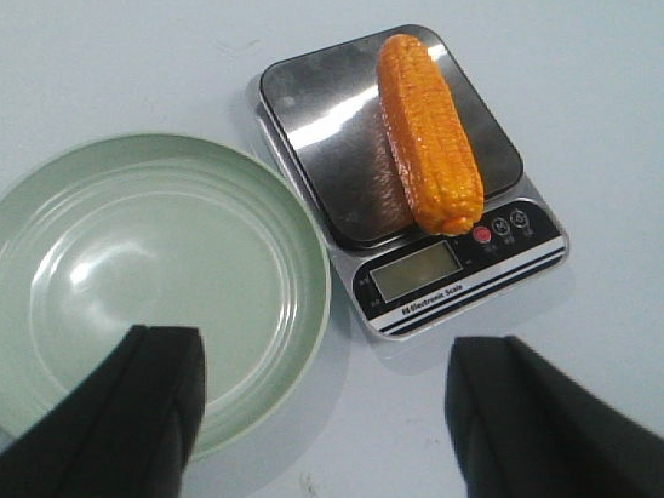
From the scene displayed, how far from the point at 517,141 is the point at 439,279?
0.481 ft

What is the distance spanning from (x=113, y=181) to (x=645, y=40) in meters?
0.439

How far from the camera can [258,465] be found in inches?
12.64

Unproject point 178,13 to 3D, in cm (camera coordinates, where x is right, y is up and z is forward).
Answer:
(-11.5, 17.7, 44.5)

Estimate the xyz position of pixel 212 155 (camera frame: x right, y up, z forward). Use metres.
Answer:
(-0.075, 0.058, 0.371)

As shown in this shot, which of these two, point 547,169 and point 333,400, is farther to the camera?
point 547,169

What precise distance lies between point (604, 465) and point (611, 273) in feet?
1.179

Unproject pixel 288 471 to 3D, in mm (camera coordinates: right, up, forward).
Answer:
(-23, -119, 322)

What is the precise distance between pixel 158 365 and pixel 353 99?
30.9 cm

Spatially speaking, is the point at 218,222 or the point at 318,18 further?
the point at 318,18

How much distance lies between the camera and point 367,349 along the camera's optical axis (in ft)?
1.164

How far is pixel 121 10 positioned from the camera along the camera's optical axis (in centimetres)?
44.1

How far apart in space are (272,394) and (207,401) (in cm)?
3.6

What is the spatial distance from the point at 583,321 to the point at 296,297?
0.185 metres

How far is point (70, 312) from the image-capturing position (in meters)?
0.334

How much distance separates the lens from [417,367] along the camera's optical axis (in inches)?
13.94

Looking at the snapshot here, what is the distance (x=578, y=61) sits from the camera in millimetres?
477

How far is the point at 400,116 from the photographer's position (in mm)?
344

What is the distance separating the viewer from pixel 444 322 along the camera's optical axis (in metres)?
0.368

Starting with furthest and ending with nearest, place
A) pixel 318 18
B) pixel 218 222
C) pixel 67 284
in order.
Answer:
pixel 318 18 > pixel 218 222 > pixel 67 284

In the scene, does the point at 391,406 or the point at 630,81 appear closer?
the point at 391,406

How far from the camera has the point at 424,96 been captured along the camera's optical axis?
0.342 metres

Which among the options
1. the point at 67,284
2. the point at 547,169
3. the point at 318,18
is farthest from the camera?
the point at 318,18
